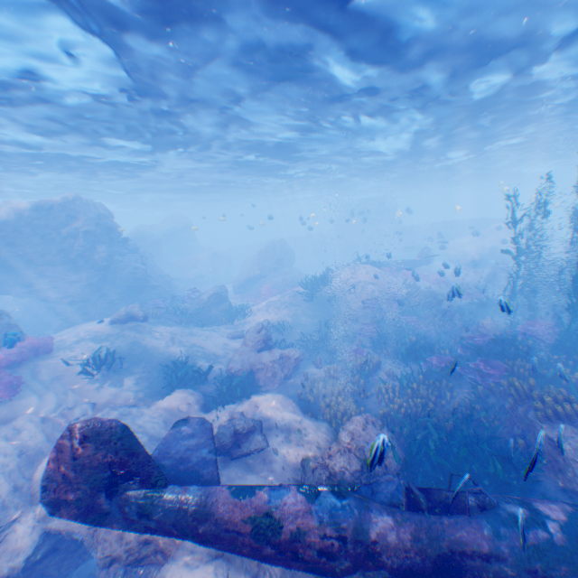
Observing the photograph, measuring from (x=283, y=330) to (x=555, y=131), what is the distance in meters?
25.8

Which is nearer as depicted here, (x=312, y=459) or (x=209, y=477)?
(x=209, y=477)

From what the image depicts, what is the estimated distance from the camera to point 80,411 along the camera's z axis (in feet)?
33.6

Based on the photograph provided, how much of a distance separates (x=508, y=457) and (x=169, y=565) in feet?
24.1

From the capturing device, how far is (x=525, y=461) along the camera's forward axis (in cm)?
727

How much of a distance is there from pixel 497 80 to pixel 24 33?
59.8 ft

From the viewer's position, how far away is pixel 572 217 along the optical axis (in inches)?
522

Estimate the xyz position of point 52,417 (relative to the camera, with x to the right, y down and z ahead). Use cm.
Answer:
(-804, 438, 984)

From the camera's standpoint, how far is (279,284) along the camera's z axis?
90.8 ft

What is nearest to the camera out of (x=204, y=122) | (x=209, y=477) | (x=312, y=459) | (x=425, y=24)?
(x=209, y=477)

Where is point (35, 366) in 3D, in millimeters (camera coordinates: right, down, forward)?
(-10101, 3079, 11523)

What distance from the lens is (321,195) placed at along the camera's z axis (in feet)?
169

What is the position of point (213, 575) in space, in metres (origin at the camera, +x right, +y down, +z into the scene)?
(-1.26, 4.78, 4.82)

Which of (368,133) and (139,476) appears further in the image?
(368,133)

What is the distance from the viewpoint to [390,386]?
36.5ft

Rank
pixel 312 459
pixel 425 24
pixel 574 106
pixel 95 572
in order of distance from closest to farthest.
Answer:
pixel 312 459 < pixel 95 572 < pixel 425 24 < pixel 574 106

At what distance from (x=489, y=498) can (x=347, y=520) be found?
2586mm

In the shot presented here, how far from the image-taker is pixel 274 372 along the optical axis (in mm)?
12750

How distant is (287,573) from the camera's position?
523cm

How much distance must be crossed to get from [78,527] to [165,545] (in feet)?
8.21

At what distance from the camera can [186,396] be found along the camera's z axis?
1067 centimetres

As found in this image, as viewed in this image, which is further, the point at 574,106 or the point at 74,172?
the point at 74,172

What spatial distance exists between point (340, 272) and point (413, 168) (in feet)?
63.6
